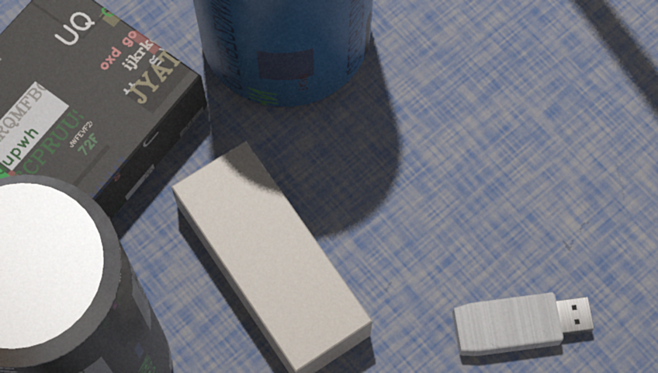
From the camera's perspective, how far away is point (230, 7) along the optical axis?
43.5 centimetres

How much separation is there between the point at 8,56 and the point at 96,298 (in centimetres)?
16.8

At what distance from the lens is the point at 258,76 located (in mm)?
479

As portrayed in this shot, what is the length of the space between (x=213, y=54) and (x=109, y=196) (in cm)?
6.5

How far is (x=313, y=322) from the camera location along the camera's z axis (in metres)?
0.456

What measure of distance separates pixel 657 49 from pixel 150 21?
19.9 cm

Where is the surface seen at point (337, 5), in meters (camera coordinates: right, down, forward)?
(0.003, -0.060, 0.438)

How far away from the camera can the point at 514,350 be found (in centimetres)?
47.3

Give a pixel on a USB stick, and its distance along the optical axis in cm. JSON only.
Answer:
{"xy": [519, 323], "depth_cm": 47.1}

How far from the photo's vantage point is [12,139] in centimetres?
47.1

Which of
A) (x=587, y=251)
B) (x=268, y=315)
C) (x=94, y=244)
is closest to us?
(x=94, y=244)

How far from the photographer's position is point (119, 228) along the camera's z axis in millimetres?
490

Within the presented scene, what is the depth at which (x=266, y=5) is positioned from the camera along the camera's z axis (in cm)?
42.5

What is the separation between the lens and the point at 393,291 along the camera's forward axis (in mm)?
483

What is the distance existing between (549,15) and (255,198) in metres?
0.143

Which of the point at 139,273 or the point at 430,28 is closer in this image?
the point at 139,273

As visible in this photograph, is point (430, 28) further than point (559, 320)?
Yes

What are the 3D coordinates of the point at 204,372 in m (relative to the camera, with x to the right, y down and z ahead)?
(-0.045, 0.066, 0.472)
